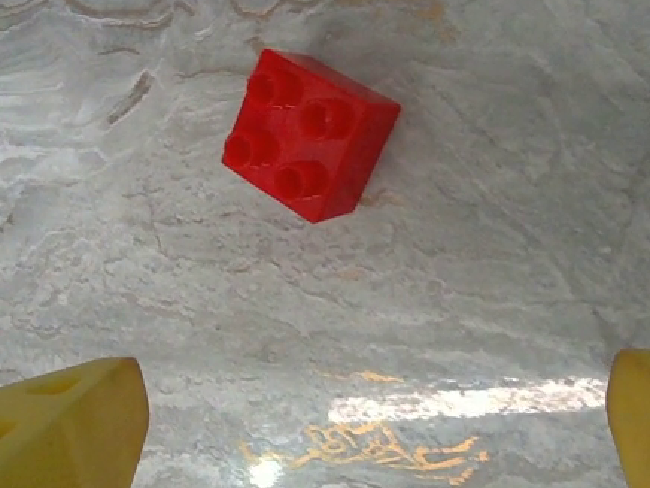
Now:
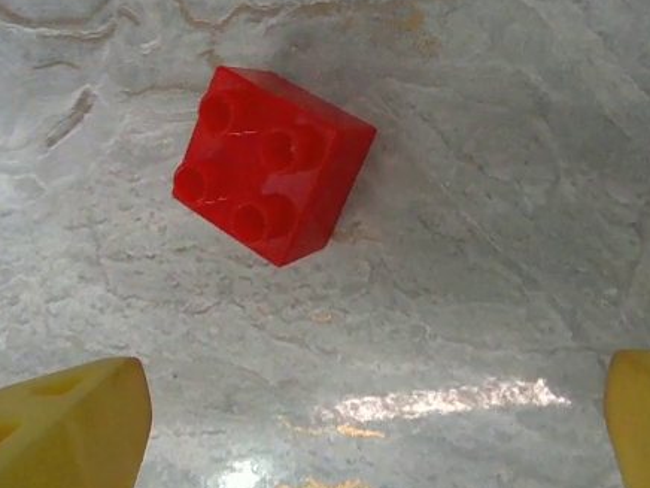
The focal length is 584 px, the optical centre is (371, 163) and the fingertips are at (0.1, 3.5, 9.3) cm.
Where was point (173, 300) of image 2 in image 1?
[218, 260]
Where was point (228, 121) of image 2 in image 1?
[272, 96]
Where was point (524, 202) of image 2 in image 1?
[529, 170]
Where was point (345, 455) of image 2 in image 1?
[367, 399]
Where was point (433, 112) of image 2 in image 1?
[451, 91]
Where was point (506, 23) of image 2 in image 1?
[515, 12]
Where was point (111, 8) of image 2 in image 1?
[168, 0]
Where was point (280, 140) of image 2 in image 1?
[317, 112]
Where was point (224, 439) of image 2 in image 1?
[260, 385]
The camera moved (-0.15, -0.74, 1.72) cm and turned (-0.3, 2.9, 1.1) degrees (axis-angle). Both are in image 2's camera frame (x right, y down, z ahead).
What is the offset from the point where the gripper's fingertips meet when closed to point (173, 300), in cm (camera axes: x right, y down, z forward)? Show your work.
Match in image 1: (218, 260)
Lens distortion: small
Corrected for the turn = (218, 260) rotated by (0.3, -2.9, -1.1) degrees = (188, 262)
Disparity in y = 262 - 300 = -38 px
Pixels from centre = 262 - 163 = 99 px
Depth = (focal length * move down - pixels from centre * move ahead) / disparity = (584 * (-0.74) - 99 * 1.72) / (-38) = (-432.16 - 170.28) / (-38) = -602.44 / (-38) = 15.9 cm
Right of the camera = (x - centre x) * depth / focal length = (173 - 371) * 15.9 / 584 = -5.4 cm
Down from the camera = (y - centre y) * depth / focal length = (300 - 163) * 15.9 / 584 = 3.7 cm
From the fingertips = (right, down, depth) - fingertips = (-5.4, 3.7, 15.9) - (0.1, 3.5, 9.3) = (-5.5, 0.2, 6.6) cm
Between the fingers? no
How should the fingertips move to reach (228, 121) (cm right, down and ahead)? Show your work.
Match in image 1: (272, 96)
Lens distortion: small
Corrected for the turn = (272, 96) rotated by (0.3, -2.9, -1.1) degrees = (240, 94)
Disparity in y = 94 - 121 = -27 px
Pixels from centre = 94 - 163 = -69 px
Depth = (focal length * move down - pixels from centre * move ahead) / disparity = (584 * (-0.74) - (-69) * 1.72) / (-27) = (-432.16 - (-118.68)) / (-27) = -313.48 / (-27) = 11.6 cm
Right of the camera = (x - centre x) * depth / focal length = (228 - 371) * 11.6 / 584 = -2.8 cm
Down from the camera = (y - centre y) * depth / focal length = (121 - 163) * 11.6 / 584 = -0.8 cm
From the fingertips = (right, down, depth) - fingertips = (-2.8, -0.8, 11.6) - (0.1, 3.5, 9.3) = (-2.9, -4.3, 2.3) cm
Between the fingers? no
